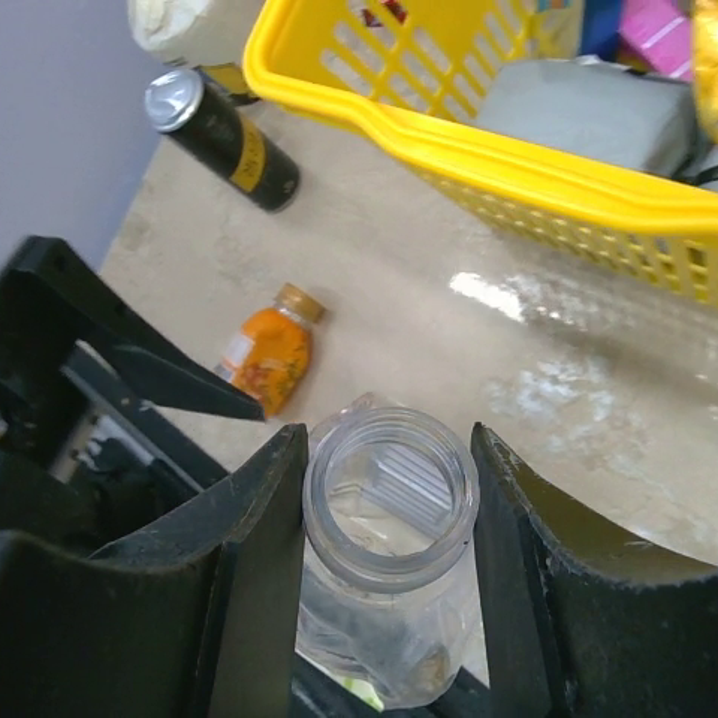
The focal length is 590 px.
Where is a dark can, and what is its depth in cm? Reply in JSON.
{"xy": [190, 108], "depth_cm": 45.1}
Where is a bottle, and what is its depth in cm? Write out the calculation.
Location: (267, 359)
Edge pixels: (242, 325), (306, 368)
Apparent size = √((306 − 242)² + (368 − 325)²) = 77 px
Actual size ≈ 6.5 cm
Distance from the camera = focal length × actual size / apparent size = 590 × 6.5 / 77 = 49.8 cm
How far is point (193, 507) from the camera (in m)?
0.092
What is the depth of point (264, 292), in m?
0.574
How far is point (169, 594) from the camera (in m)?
0.057
